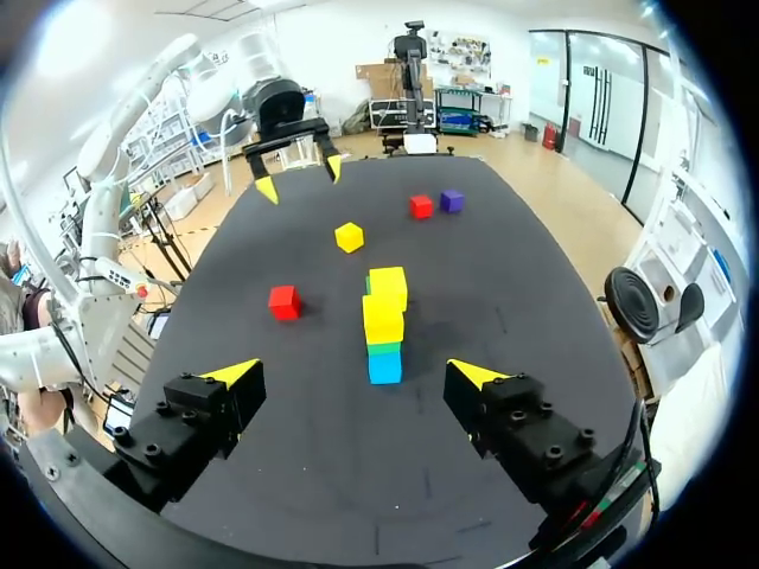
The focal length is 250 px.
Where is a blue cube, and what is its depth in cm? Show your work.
Position in the image: (386, 370)
Edge pixels: (368, 369), (400, 367)
Apparent span = √((400 - 368)² + (369 - 367)²) = 32 px
Real span ≈ 3.0 cm
Depth = focal length × real span / apparent span = 250 × 3.0 / 32 = 23.4 cm
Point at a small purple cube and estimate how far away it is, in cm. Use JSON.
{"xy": [452, 200], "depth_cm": 41.7}
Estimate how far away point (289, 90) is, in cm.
24.9
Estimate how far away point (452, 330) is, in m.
0.270
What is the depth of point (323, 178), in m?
0.589
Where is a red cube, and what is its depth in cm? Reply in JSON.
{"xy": [282, 299], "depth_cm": 29.0}
